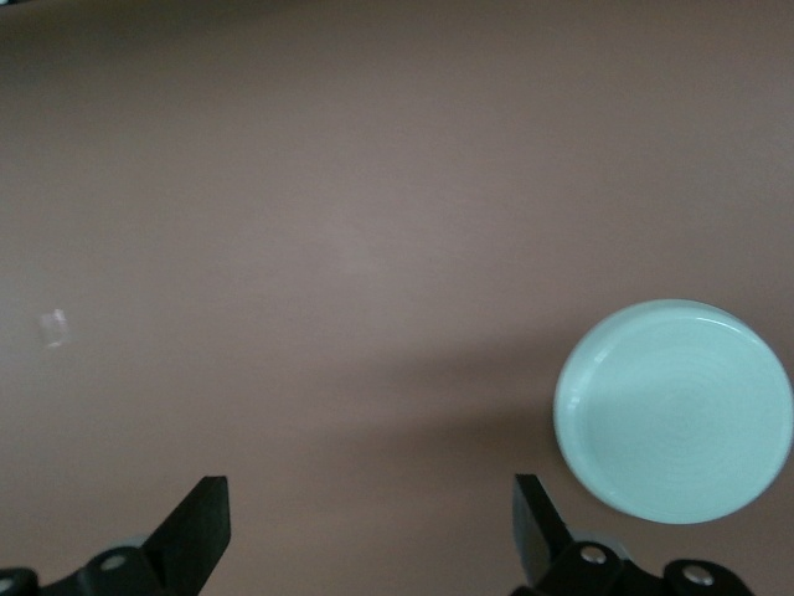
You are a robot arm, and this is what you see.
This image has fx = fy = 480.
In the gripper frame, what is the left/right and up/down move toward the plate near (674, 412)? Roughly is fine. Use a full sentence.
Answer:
In the gripper frame, pointing the fingers straight at the plate near (674, 412) calls for a shift of 22 centimeters right and 4 centimeters down.
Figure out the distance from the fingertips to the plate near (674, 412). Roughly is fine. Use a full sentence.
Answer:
Right now, the plate near (674, 412) is 30 centimeters from the gripper tips.
